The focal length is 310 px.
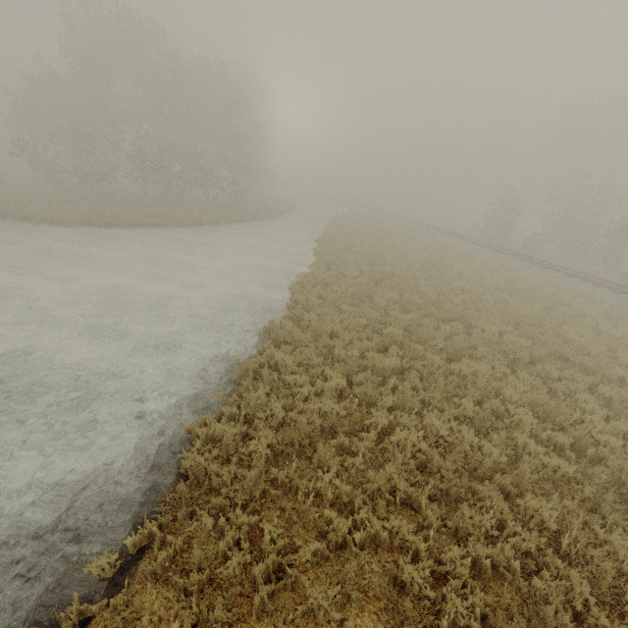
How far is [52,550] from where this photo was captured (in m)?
4.20

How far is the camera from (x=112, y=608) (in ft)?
11.8

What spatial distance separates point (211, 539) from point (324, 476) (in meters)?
1.80

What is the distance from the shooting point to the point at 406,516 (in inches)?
199

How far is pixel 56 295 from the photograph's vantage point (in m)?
11.8

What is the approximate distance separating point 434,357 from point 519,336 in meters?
5.25

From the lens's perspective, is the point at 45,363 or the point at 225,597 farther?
the point at 45,363

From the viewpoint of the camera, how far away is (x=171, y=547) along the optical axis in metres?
4.27

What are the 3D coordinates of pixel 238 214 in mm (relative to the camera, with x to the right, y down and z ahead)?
(-7336, -9734, 30688)

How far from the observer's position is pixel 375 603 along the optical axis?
13.0 ft

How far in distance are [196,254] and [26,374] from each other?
1230 cm

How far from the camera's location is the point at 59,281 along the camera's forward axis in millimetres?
13008

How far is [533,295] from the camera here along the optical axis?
15.8 metres

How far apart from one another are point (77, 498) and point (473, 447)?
701 cm

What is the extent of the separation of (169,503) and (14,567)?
72.0 inches

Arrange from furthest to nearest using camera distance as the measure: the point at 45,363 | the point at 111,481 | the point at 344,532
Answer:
the point at 45,363 → the point at 111,481 → the point at 344,532

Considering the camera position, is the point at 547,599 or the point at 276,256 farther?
the point at 276,256

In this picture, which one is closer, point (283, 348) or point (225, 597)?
point (225, 597)

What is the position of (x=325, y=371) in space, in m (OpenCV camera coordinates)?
(0.28, 1.42, 7.75)

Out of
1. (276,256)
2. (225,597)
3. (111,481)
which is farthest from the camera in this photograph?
(276,256)

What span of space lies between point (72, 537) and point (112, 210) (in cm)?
2728

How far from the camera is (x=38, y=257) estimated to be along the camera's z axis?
15.1 m

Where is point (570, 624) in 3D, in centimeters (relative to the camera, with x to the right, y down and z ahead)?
(308, 373, 377)
